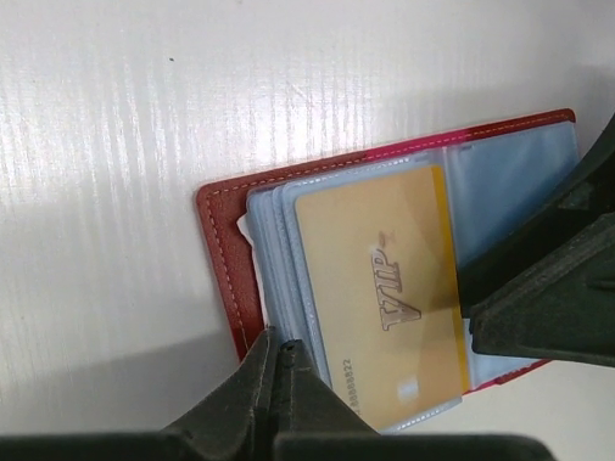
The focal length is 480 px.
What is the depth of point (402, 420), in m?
0.17
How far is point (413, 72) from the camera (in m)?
0.17
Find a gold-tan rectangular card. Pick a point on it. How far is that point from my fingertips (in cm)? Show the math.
Where the fingertips would meet: pixel (287, 350), depth ≈ 14.9 cm
Gold-tan rectangular card: pixel (375, 235), depth ≈ 15.5 cm
Ahead = object depth − fingertip depth = 15.5 − 14.9 = 0.6 cm
Right of the fingertips ≈ 2.8 cm
Down from the fingertips ≈ -3.7 cm
Straight-line distance = √(ahead² + right² + down²) = √(0.6² + 2.8² + (-3.7)²) = 4.7 cm
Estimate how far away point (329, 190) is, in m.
0.15
